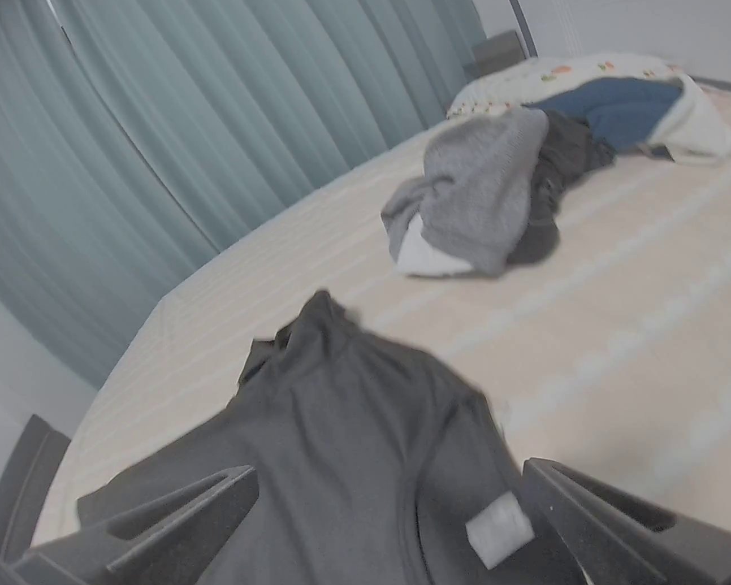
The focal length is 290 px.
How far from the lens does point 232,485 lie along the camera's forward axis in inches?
2.83

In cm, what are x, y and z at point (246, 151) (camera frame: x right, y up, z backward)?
(-55.6, 66.0, -126.3)

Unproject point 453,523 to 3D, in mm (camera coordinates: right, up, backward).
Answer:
(46, -123, -125)

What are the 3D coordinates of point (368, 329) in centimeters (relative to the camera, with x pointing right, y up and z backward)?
(0.3, -3.8, -29.8)

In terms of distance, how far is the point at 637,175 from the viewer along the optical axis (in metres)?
0.27

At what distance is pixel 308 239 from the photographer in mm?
642

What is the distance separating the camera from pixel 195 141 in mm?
1193

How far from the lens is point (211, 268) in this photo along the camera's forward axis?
108.5 cm

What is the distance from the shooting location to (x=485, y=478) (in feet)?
0.44

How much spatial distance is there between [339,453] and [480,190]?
24.3 cm

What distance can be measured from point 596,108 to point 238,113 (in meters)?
1.36

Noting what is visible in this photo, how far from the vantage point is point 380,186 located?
27.16 inches

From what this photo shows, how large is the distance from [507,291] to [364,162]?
1.31 meters

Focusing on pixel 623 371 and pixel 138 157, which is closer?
pixel 623 371

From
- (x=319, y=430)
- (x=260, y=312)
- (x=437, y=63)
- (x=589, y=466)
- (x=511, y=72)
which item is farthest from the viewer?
(x=437, y=63)

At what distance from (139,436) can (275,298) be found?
1.092ft

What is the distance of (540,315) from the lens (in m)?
0.21

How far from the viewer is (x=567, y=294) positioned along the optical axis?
0.21 meters

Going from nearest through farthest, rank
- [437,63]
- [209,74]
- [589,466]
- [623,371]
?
1. [589,466]
2. [623,371]
3. [209,74]
4. [437,63]

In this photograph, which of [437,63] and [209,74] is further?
[437,63]

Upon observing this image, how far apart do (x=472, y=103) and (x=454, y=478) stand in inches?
42.95

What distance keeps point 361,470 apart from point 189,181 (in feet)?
5.06

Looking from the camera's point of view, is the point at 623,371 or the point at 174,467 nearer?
the point at 623,371
